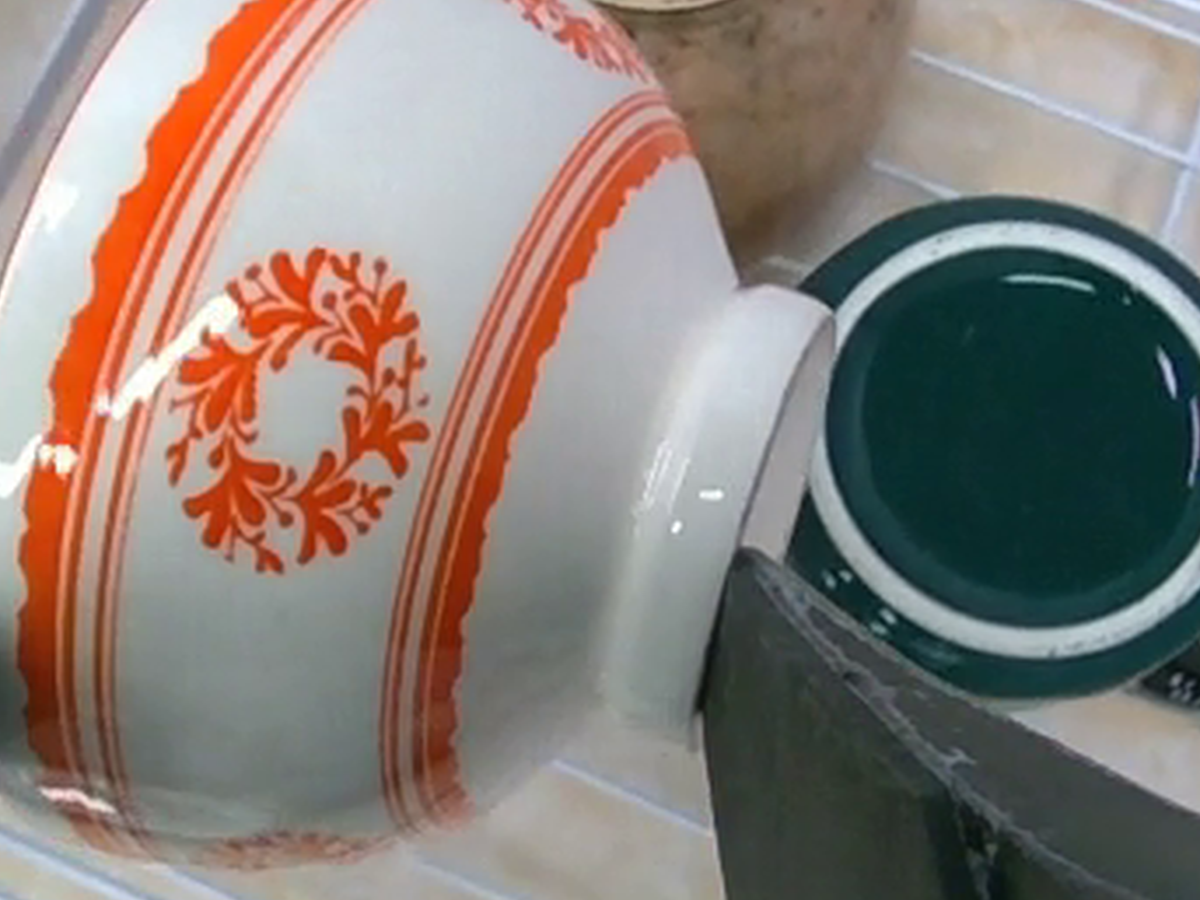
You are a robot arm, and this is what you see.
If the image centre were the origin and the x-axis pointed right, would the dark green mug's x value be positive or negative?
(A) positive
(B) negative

A

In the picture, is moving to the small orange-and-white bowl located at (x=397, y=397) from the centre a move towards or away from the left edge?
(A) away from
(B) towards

B

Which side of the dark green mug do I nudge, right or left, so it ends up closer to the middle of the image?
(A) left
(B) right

B

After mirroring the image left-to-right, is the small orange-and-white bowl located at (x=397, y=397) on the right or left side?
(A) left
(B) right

B

